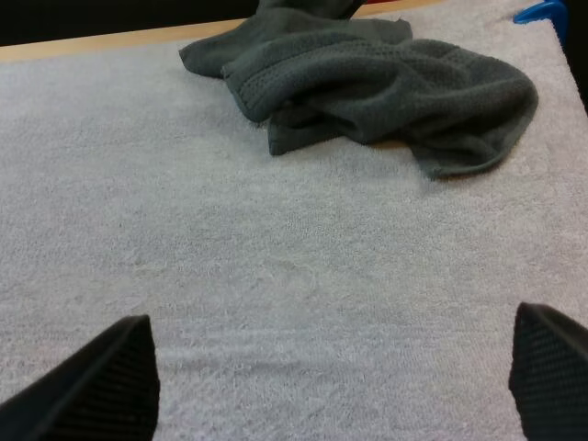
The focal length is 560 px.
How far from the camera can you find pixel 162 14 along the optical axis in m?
0.766

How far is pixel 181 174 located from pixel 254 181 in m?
0.074

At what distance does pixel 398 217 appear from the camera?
0.443 metres

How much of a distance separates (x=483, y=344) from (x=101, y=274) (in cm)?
29.3

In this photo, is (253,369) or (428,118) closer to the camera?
(253,369)

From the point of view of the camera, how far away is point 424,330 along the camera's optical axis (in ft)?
1.218

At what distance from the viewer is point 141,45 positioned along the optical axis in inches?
27.66

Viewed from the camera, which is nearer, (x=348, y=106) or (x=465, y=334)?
(x=465, y=334)

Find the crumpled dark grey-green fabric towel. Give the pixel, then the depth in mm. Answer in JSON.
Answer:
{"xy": [367, 88], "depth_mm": 490}

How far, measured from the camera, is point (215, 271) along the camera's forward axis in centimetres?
43.4

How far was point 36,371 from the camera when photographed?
15.50 inches

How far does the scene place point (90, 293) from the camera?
438mm

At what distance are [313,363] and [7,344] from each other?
23.0 centimetres

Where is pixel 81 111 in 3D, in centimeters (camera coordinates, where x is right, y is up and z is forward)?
(-24.2, 13.0, 62.2)

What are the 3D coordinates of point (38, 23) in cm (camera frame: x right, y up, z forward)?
(-36.1, 28.3, 77.5)

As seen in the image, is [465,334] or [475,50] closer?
[465,334]

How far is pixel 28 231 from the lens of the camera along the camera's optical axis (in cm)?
49.8

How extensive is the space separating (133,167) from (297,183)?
16.6 cm
